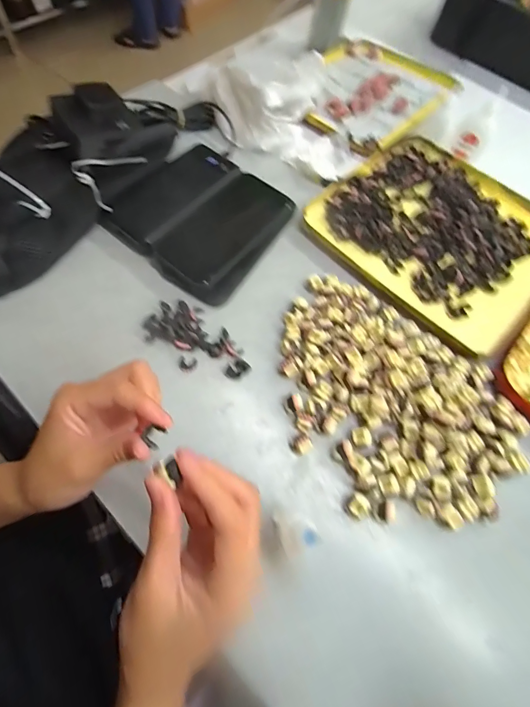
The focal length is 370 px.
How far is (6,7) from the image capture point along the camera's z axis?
59.61 inches

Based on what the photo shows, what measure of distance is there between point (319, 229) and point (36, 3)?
231.7 cm

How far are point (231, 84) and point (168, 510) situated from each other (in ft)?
1.583

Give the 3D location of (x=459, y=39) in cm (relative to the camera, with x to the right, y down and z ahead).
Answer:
(33.2, -53.7, 59.5)

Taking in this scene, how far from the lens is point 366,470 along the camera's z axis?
12.21 inches

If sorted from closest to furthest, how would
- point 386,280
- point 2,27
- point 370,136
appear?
1. point 386,280
2. point 370,136
3. point 2,27

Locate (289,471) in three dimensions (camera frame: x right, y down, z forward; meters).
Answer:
(0.018, 0.094, 0.317)

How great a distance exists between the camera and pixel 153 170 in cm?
39.0

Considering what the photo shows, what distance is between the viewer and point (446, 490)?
315 millimetres

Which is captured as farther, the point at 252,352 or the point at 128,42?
the point at 128,42

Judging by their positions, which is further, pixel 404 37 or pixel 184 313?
pixel 404 37

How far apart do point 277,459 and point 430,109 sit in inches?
21.31

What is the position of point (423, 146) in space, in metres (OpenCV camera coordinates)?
(0.212, -0.280, 0.481)

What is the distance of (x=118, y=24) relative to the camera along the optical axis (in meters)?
1.725

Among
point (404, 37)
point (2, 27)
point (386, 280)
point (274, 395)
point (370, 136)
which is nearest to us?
point (274, 395)

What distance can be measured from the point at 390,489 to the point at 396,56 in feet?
2.148

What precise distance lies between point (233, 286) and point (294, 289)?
0.067 m

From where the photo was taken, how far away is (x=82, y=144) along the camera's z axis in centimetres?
34.5

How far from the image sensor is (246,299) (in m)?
0.377

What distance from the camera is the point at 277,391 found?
34.0cm

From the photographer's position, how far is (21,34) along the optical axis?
1.634 metres

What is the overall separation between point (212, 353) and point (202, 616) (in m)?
0.191

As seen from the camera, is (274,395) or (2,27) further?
(2,27)
